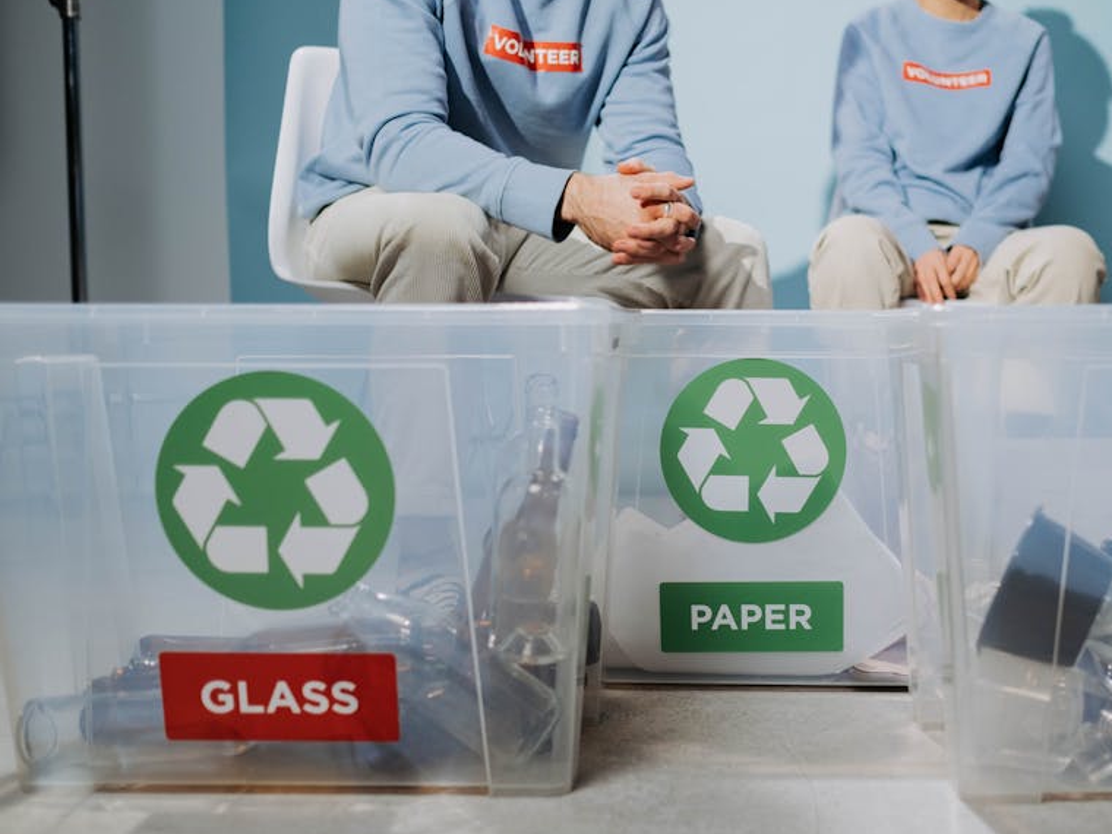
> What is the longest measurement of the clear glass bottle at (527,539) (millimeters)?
Roughly 250 mm.
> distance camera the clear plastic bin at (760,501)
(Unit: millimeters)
Roughly 1821 mm.
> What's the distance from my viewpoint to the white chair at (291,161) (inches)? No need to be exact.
Roughly 97 in.
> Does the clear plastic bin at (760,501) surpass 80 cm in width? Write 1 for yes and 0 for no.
0
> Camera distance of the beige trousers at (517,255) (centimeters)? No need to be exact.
Roughly 227 cm.
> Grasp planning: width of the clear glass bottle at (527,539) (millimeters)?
Roughly 61 mm.
